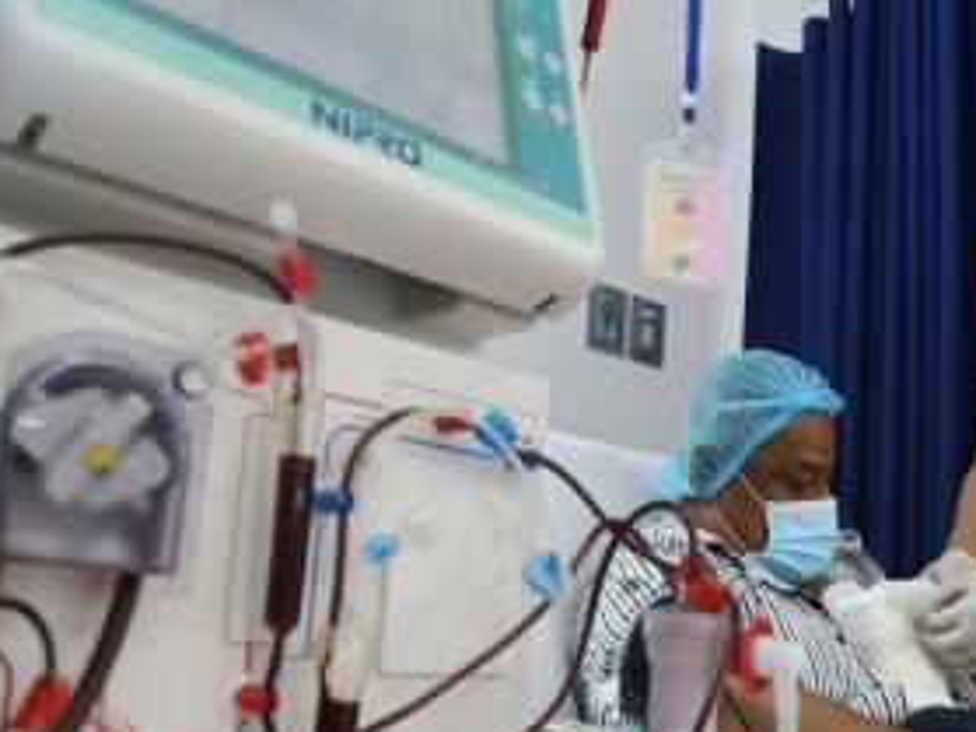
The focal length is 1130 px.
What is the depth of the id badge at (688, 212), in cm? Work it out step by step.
Edges: (683, 139), (678, 282)
Physical size ≈ 25.9 cm
Size in pixels = √((683 − 678)² + (282 − 139)²) = 143 px
Depth = focal length × physical size ÷ size in pixels = 1130 × 25.9 ÷ 143 = 204.7 cm
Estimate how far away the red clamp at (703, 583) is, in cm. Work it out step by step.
Edges: (698, 553), (698, 610)
Physical size ≈ 3.5 cm
Size in pixels = 610 − 553 = 57 px
Depth = focal length × physical size ÷ size in pixels = 1130 × 3.5 ÷ 57 = 69.4 cm
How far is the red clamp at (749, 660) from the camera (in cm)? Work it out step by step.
Edges: (759, 617), (751, 693)
Physical size ≈ 4.5 cm
Size in pixels = √((759 − 751)² + (693 − 617)²) = 76 px
Depth = focal length × physical size ÷ size in pixels = 1130 × 4.5 ÷ 76 = 66.9 cm
